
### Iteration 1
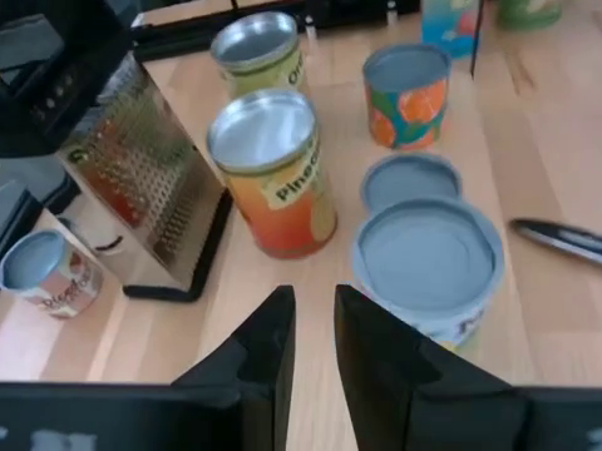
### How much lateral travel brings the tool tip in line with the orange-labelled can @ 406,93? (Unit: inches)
Right by 3.3 inches

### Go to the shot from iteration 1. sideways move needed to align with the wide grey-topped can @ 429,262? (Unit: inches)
Right by 2.4 inches


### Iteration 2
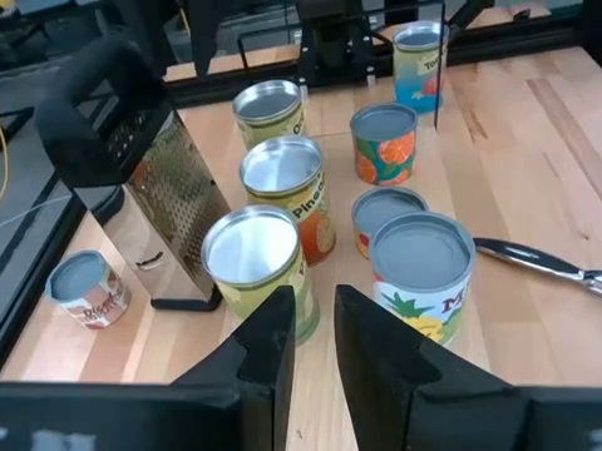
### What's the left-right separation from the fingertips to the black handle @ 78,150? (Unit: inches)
Left by 5.9 inches


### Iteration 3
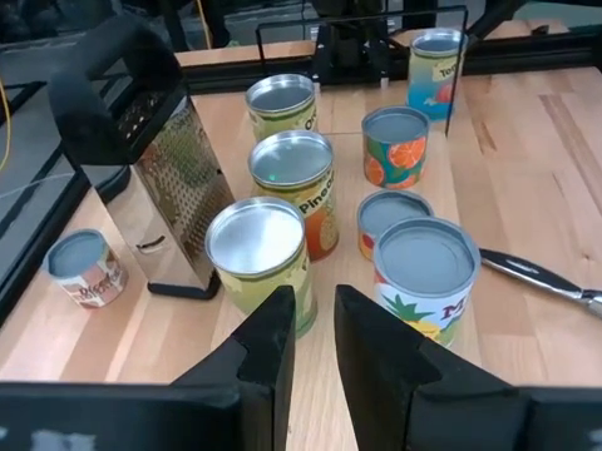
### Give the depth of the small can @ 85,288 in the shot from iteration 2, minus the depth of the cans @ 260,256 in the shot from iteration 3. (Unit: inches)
5.8 inches


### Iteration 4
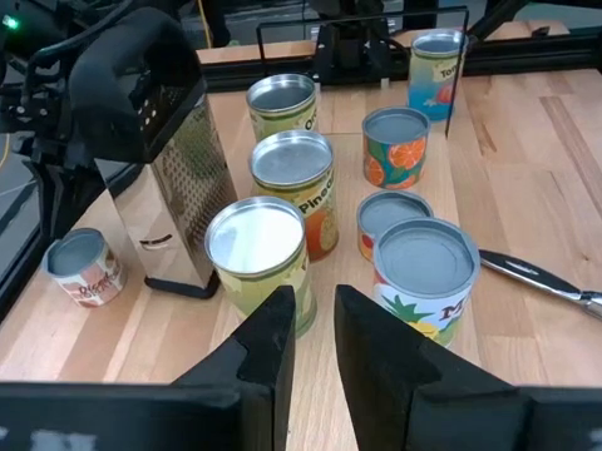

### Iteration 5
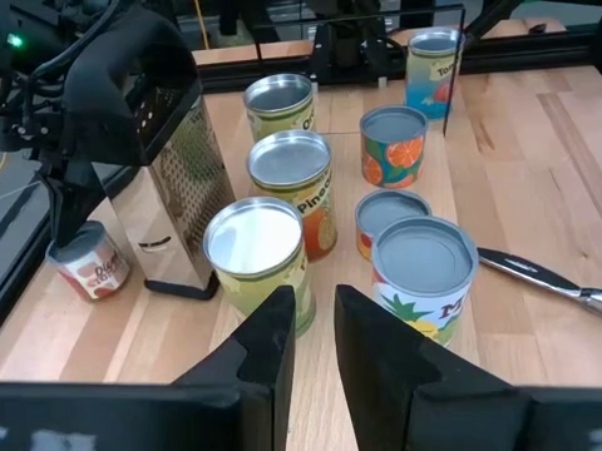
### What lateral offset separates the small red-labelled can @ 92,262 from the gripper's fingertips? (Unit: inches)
Left by 7.5 inches

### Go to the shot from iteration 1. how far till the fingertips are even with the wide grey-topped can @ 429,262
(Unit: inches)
2.8 inches

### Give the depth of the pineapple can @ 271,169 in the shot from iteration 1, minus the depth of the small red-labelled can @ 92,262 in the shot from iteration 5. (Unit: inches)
-7.0 inches

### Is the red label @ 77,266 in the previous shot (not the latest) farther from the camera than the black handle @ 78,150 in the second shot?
Yes

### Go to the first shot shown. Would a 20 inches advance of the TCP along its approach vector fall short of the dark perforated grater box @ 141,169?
No

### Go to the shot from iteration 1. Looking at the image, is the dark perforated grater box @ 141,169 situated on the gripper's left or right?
Left

